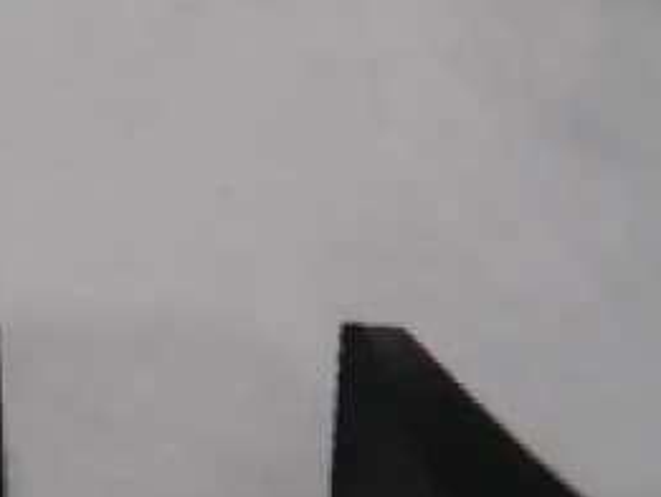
Between point (363, 39) and point (34, 422), what's the distance in cm? No need to be exact. Say it as you would aloud. Answer: ten centimetres
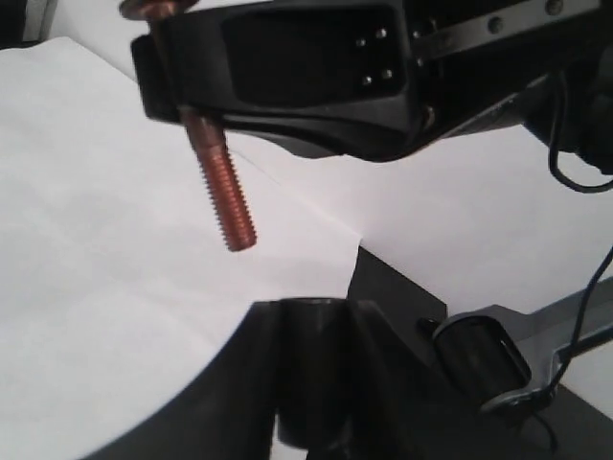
Between point (420, 409) and the sleeve at (311, 321), what's the distance in cm? No need to be exact. Say it as you would aloud. Answer: four centimetres
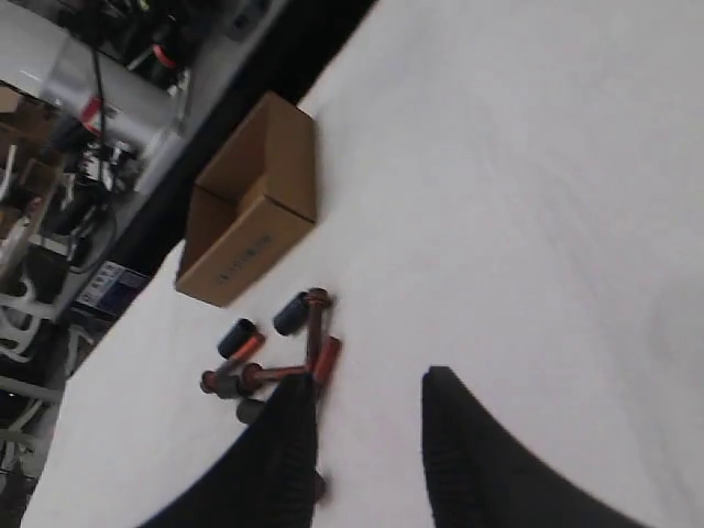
Between the bolts at (319, 319) and the box at (248, 216), what's the distance in cm? No need to be exact. Say it as you would aloud. Answer: eleven centimetres
